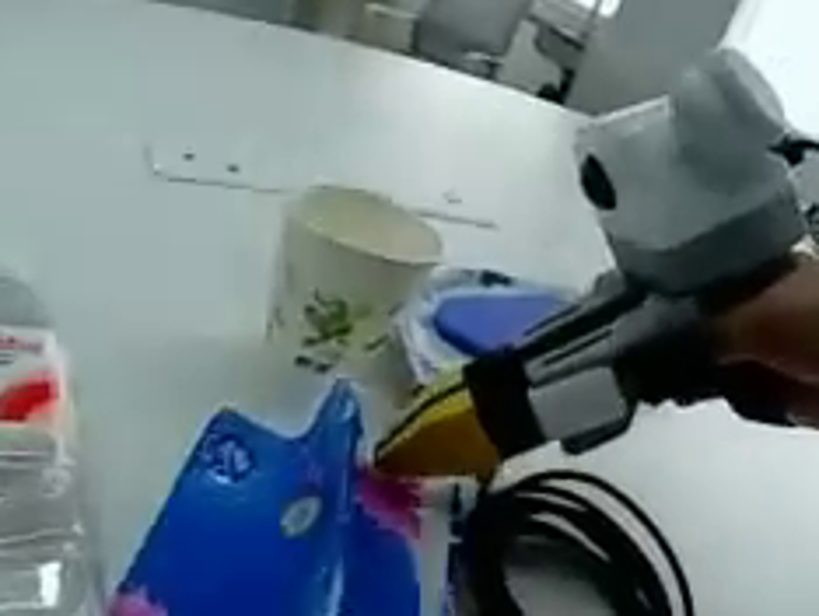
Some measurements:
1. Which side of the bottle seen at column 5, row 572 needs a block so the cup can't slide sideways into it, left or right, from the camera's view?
right
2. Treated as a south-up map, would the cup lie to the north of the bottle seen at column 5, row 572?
no
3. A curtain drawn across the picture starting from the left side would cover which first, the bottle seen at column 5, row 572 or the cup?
the bottle
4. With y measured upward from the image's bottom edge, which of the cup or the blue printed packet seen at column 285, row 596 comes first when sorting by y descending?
the cup
